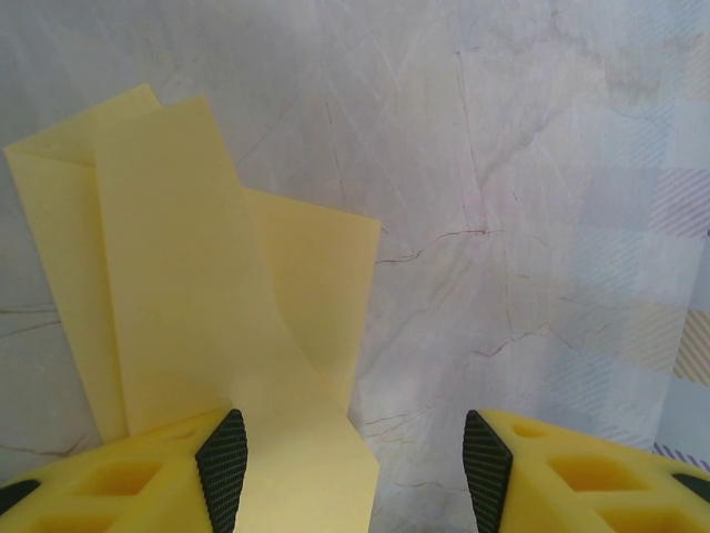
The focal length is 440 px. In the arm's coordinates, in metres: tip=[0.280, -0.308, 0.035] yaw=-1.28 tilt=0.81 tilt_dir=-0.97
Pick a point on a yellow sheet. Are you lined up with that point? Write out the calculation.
Yellow sheet: pixel (318, 249)
Going straight down, the gripper lands at: (298, 401)
Error right in the image ≈ 0.007 m
Error up in the image ≈ 0.037 m
Image right, in the arm's axes = (cos(yaw), sin(yaw)) = (cos(-1.28), sin(-1.28)) = (0.287, -0.958)
Image up, in the arm's axes = (-sin(yaw), cos(yaw)) = (0.958, 0.287)
Move = error right × image right + error up × image up = 0.007 × (0.287, -0.958) + 0.037 × (0.958, 0.287) = (0.037, 0.004) m
Goal = tip + move = (0.280, -0.308) + (0.037, 0.004) = (0.317, -0.304) m
Length of the move = √(0.037² + 0.004²) = 0.037 m
Lined up (within 0.02 m)? 0.037 ≥ 0.02, so no
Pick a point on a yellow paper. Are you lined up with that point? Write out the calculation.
Yellow paper: pixel (203, 338)
Going straight down, the gripper lands at: (298, 401)
Error right in the image ≈ -0.022 m
Error up in the image ≈ 0.023 m
Image right, in the arm's axes = (cos(yaw), sin(yaw)) = (cos(-1.28), sin(-1.28)) = (0.287, -0.958)
Image up, in the arm's axes = (-sin(yaw), cos(yaw)) = (0.958, 0.287)
Move = error right × image right + error up × image up = -0.022 × (0.287, -0.958) + 0.023 × (0.958, 0.287) = (0.016, 0.028) m
Goal = tip + move = (0.280, -0.308) + (0.016, 0.028) = (0.296, -0.280) m
Length of the move = √(0.016² + 0.028²) = 0.032 m
Lined up (within 0.02 m)? 0.032 ≥ 0.02, so no
